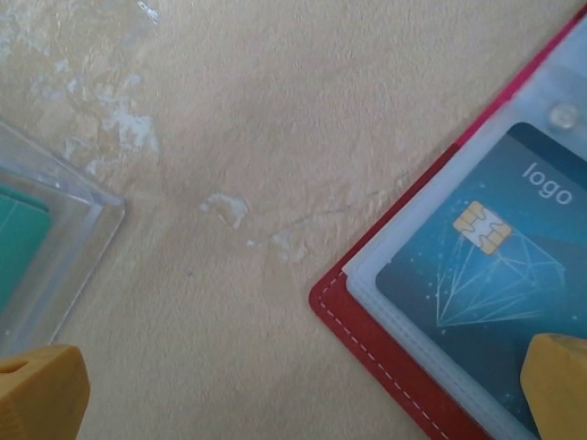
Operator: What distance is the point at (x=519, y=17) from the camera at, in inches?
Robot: Around 5 inches.
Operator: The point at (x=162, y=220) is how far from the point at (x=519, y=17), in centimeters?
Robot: Around 12 centimeters.
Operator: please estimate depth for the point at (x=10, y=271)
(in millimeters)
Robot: Around 136 millimeters.
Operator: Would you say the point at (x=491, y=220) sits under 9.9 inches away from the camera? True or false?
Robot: True.
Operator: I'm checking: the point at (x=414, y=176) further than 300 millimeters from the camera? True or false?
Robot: False.
